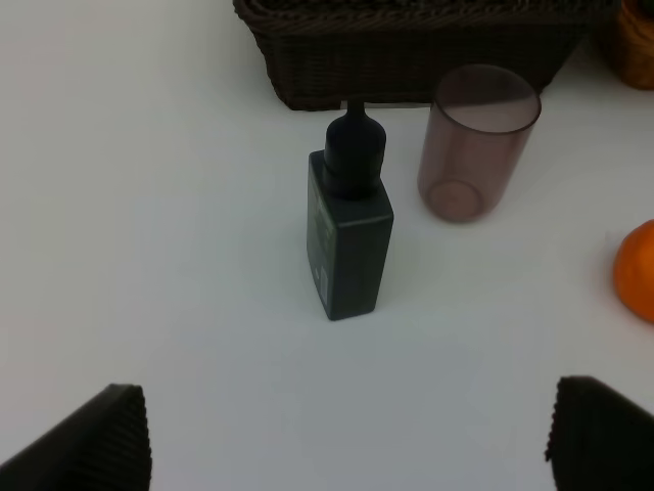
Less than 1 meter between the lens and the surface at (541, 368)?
Yes.

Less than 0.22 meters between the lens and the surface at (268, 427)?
No.

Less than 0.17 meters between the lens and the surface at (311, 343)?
No.

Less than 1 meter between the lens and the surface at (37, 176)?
Yes.

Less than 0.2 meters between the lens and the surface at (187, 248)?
No.

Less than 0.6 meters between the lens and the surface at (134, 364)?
Yes.

